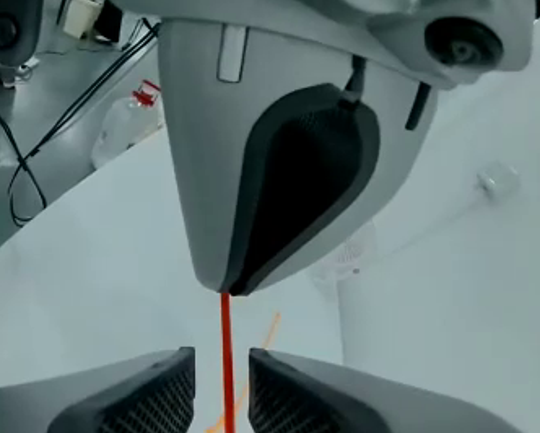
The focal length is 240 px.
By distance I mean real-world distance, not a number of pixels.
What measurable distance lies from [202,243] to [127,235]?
0.249 m

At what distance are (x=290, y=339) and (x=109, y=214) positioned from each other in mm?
360

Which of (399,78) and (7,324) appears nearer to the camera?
(399,78)

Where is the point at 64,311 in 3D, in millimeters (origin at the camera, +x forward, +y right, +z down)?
(182, -202, 96)

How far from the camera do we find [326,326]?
526 mm

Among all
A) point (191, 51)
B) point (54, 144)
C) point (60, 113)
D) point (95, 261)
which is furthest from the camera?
point (60, 113)

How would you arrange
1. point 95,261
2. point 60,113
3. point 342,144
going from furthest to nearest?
point 60,113, point 95,261, point 342,144

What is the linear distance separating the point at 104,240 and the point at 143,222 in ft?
0.229

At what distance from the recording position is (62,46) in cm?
147.5

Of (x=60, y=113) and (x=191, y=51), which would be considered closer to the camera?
(x=191, y=51)

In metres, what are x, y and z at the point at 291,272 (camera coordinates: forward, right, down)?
(0.125, 0.012, 0.028)

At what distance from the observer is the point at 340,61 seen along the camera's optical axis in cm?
7.3

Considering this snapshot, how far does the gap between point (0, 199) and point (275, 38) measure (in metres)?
1.474

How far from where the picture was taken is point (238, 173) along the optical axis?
0.087 metres

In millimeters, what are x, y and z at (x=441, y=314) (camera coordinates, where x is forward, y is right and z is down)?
(476, 378, 204)

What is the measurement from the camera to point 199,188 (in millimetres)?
87

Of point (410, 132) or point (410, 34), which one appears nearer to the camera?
point (410, 34)

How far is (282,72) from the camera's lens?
2.77 inches

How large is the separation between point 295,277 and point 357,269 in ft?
0.440

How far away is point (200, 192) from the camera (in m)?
0.089

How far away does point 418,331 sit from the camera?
49.0 centimetres

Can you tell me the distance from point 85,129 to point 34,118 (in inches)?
13.40

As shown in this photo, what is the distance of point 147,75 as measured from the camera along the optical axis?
1.800 meters
